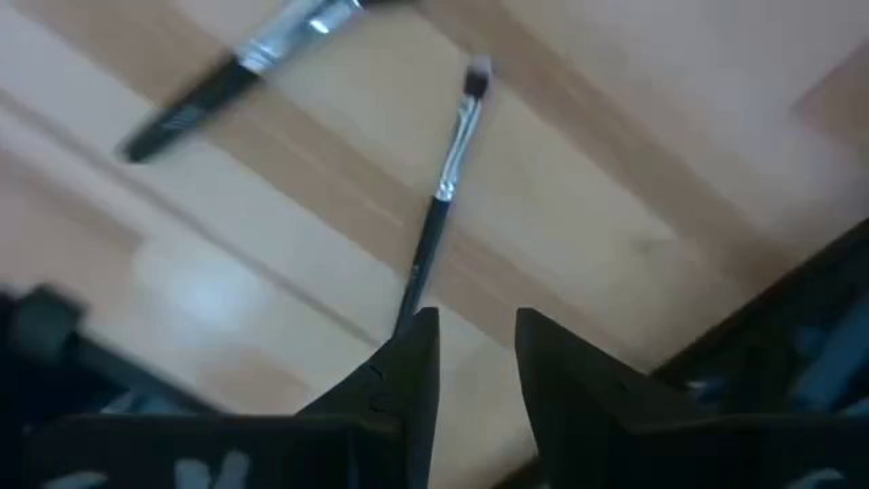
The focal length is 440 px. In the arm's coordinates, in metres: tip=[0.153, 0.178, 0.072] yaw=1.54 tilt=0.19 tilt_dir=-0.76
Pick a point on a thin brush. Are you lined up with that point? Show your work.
Thin brush: at (448, 190)
Spot straight below the gripper: (488, 190)
Error right in the image ~ -0.017 m
Error up in the image ~ -0.001 m
Image right, in the arm's axes = (cos(yaw), sin(yaw)) = (cos(1.54), sin(1.54)) = (0.031, 1.000)
Image up, in the arm's axes = (-sin(yaw), cos(yaw)) = (-1.000, 0.031)
Move = error right * image right + error up * image up = -0.017 * (0.031, 1.000) + (-0.001) * (-1.000, 0.031) = (0.000, -0.017) m
New position = tip + move = (0.153, 0.178) + (0.000, -0.017) = (0.153, 0.161) m
Length of the move = sqrt(0.000**2 + (-0.017)**2) = 0.017 m
Lined up (within 0.02 m)? 0.017 < 0.02, so yes
